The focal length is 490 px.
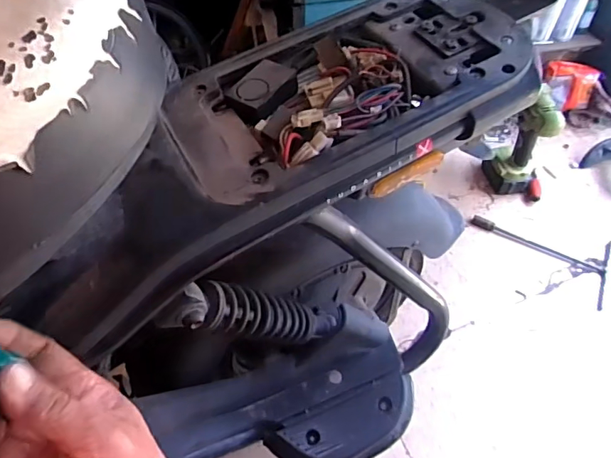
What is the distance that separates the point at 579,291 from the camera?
102.4 cm

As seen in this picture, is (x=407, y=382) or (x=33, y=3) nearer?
(x=33, y=3)

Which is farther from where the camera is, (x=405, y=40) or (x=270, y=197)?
(x=405, y=40)

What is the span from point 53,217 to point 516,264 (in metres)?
1.030

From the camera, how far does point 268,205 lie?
329 mm

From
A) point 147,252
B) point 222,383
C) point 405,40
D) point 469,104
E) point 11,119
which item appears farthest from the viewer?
point 222,383

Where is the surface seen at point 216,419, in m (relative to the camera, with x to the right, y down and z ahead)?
(-0.093, 0.200, 0.515)

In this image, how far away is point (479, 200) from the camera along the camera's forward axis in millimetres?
1107

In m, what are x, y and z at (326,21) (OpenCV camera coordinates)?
(0.018, -0.184, 0.431)

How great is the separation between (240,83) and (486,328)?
0.771m

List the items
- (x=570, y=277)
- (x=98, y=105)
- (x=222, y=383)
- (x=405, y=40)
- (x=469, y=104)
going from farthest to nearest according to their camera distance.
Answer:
1. (x=570, y=277)
2. (x=222, y=383)
3. (x=405, y=40)
4. (x=469, y=104)
5. (x=98, y=105)

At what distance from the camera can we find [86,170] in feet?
0.698

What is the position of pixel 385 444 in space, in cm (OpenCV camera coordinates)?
(8.8, 23.5, 52.9)

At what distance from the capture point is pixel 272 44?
421 mm

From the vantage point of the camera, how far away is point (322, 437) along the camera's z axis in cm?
52.9

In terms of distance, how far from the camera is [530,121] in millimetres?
951

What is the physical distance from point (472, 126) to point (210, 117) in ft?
0.680

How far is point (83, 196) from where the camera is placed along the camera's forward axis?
218 mm

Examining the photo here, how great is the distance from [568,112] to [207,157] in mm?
1186

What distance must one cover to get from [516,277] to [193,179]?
2.893 ft

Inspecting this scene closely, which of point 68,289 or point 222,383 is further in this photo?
point 222,383

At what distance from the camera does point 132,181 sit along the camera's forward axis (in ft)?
1.172

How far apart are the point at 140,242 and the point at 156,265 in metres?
0.020
